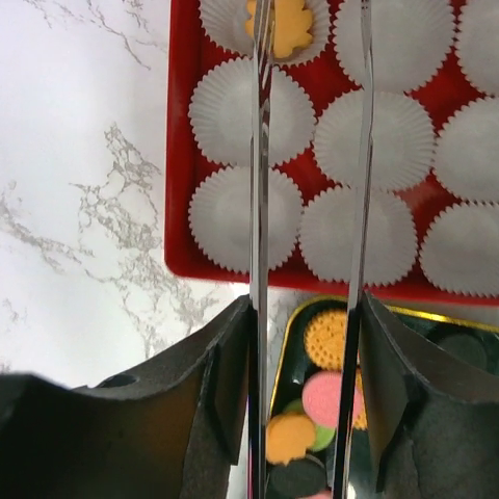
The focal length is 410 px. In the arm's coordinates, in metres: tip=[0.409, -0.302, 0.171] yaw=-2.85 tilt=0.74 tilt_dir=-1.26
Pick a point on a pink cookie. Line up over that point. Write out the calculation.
Pink cookie: at (320, 397)
Spot straight below the gripper: (310, 253)
Gap right in the image ≈ 0.008 m
Gap up in the image ≈ -0.110 m
Image right, in the arm's axes = (cos(yaw), sin(yaw)) = (cos(-2.85), sin(-2.85)) = (-0.958, -0.287)
Image up, in the arm's axes = (-sin(yaw), cos(yaw)) = (0.287, -0.958)
Move = gap right × image right + gap up × image up = 0.008 × (-0.958, -0.287) + (-0.110) × (0.287, -0.958) = (-0.039, 0.103) m
Target = tip + move = (0.409, -0.302) + (-0.039, 0.103) = (0.370, -0.199) m
Distance to move = √((-0.039)² + 0.103²) = 0.110 m
Lined up before moving (within 0.02 m)? 0.110 ≥ 0.02, so no
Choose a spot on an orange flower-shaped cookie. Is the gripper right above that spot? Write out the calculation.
Orange flower-shaped cookie: at (293, 21)
Spot straight below the gripper: (310, 253)
Gap right in the image ≈ -0.010 m
Gap up in the image ≈ 0.148 m
Image right, in the arm's axes = (cos(yaw), sin(yaw)) = (cos(-2.85), sin(-2.85)) = (-0.958, -0.287)
Image up, in the arm's axes = (-sin(yaw), cos(yaw)) = (0.287, -0.958)
Move = gap right × image right + gap up × image up = -0.010 × (-0.958, -0.287) + 0.148 × (0.287, -0.958) = (0.052, -0.139) m
Target = tip + move = (0.409, -0.302) + (0.052, -0.139) = (0.461, -0.441) m
Distance to move = √(0.052² + (-0.139)²) = 0.148 m
Lined up (within 0.02 m)? 0.148 ≥ 0.02, so no
